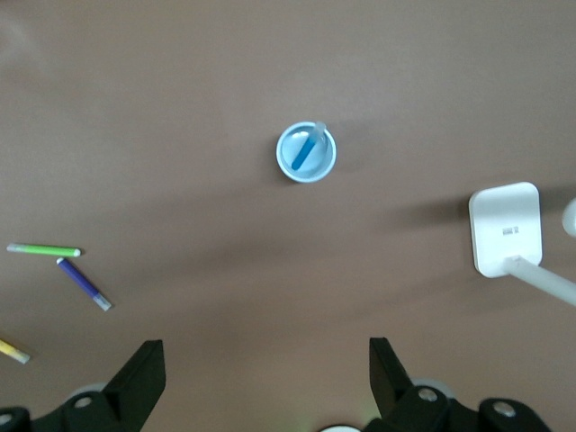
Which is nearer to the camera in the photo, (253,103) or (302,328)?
(253,103)

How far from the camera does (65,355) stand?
2.341ft

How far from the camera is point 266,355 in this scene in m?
0.71

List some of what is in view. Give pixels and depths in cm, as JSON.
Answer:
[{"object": "blue cup", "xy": [306, 153], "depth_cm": 57.9}]

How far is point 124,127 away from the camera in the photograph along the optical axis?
24.17 inches

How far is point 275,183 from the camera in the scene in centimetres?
63.2

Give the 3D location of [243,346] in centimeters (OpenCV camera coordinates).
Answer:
(-9.5, 26.3, 70.4)

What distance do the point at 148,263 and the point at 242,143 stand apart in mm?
294

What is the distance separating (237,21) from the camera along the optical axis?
573 mm

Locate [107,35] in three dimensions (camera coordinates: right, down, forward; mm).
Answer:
(-307, -307, 581)

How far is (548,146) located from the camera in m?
0.61

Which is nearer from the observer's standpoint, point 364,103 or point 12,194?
point 364,103

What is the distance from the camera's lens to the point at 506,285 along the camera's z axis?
66.8cm

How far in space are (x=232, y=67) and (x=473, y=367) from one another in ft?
2.45

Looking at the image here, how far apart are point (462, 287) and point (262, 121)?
0.49 metres

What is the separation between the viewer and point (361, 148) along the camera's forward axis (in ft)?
2.02

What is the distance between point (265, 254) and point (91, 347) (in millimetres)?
415
